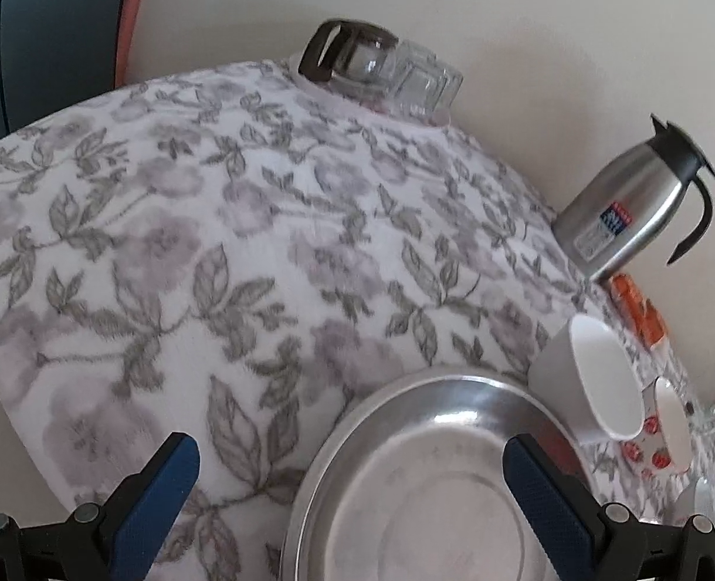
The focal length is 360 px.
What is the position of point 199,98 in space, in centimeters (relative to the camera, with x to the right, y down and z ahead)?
(-17.8, -22.8, 34.7)

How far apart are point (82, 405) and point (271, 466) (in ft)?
0.35

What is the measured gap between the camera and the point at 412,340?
0.821 ft

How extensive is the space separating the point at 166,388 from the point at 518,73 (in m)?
0.66

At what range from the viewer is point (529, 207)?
1.623 feet

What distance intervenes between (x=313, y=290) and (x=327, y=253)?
3.9 centimetres

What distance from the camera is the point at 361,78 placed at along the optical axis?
46.7cm

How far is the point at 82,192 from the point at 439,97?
1.553ft

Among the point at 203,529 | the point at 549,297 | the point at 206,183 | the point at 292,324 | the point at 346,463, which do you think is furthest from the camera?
the point at 549,297

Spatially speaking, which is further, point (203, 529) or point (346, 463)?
point (346, 463)

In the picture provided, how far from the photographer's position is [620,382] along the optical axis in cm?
25.7

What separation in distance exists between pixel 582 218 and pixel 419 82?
29.1cm

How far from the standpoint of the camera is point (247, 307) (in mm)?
215

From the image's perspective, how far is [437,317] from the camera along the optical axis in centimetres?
27.3

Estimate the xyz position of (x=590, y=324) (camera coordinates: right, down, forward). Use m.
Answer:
(0.203, 0.023, 0.265)

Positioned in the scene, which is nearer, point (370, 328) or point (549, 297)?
point (370, 328)

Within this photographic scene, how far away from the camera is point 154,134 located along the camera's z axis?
0.28 m

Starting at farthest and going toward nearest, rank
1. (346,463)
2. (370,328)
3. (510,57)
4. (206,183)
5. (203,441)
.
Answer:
1. (510,57)
2. (206,183)
3. (370,328)
4. (346,463)
5. (203,441)

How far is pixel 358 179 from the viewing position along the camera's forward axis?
0.35 m

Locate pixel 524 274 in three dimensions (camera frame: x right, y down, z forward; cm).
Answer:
(18.4, -2.2, 36.7)

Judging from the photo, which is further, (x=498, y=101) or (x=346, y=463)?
(x=498, y=101)

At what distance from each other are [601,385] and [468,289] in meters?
0.16

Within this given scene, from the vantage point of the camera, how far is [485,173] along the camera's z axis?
0.50m
